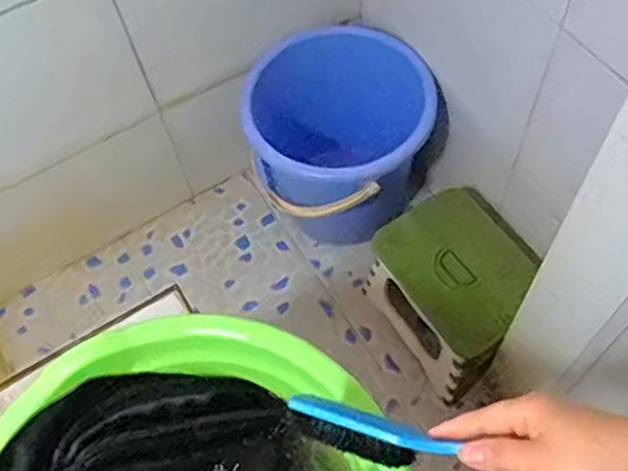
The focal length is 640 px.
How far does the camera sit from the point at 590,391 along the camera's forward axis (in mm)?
709

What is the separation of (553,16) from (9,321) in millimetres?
1057

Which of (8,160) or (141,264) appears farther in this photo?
(141,264)

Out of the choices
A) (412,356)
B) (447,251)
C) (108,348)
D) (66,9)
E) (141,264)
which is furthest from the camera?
(141,264)

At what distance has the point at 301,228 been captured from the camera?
4.195 ft

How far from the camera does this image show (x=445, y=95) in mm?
1064

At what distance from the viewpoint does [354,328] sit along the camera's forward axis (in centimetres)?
118.5

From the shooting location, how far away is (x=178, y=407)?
0.61m

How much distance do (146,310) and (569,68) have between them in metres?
0.84

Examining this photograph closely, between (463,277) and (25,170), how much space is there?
756 mm

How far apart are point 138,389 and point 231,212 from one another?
74.5 cm

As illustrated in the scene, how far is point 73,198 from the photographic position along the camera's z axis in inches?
47.16

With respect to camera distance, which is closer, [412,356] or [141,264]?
[412,356]

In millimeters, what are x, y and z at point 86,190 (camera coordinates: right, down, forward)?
(-426, -84, 1202)

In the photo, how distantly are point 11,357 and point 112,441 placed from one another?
2.344ft

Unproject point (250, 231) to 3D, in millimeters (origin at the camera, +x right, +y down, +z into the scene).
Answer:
(-127, -8, 1296)

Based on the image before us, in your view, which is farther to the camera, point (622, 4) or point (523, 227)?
point (523, 227)

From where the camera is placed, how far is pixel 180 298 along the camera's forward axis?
1240 mm

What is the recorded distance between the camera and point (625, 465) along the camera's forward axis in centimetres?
36.5

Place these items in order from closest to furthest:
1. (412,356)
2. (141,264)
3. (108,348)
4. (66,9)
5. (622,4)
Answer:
1. (108,348)
2. (622,4)
3. (66,9)
4. (412,356)
5. (141,264)

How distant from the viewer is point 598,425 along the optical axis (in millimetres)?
384

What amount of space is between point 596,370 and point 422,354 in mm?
458

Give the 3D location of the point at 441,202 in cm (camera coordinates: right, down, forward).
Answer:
(20.9, -5.4, 105.6)
